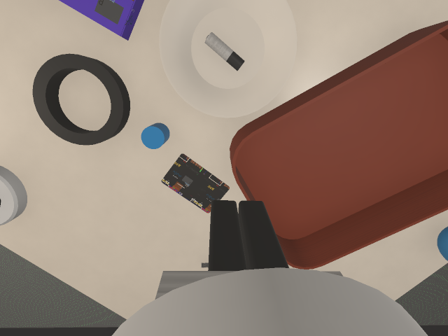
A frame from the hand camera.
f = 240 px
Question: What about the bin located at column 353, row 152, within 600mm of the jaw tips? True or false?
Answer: true

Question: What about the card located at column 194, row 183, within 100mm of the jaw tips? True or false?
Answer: false

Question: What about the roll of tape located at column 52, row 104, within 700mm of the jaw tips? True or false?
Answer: true

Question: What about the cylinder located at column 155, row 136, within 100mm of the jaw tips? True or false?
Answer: false

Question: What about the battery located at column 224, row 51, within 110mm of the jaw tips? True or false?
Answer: false

